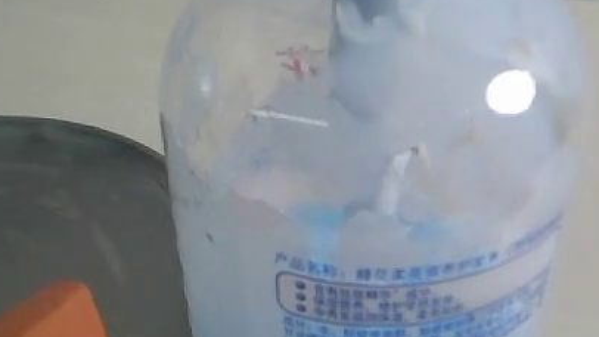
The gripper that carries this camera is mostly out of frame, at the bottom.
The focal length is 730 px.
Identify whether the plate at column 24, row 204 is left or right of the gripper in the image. Left.
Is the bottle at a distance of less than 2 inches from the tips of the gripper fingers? Yes.
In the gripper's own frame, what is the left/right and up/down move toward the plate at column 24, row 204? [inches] 6.3 inches to the left; 3.0 inches down.
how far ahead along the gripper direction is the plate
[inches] Approx. 7.9 inches.
